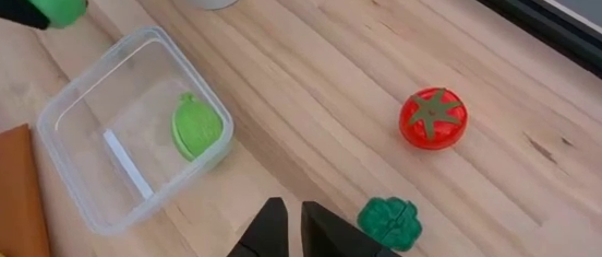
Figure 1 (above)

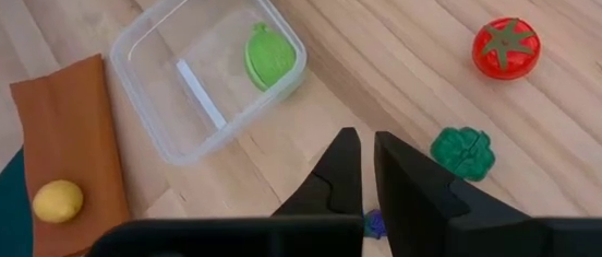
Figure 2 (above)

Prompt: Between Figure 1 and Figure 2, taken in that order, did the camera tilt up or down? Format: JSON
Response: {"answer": "down"}

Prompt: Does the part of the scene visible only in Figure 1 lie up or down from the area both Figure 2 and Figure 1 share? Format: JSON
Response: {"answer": "up"}

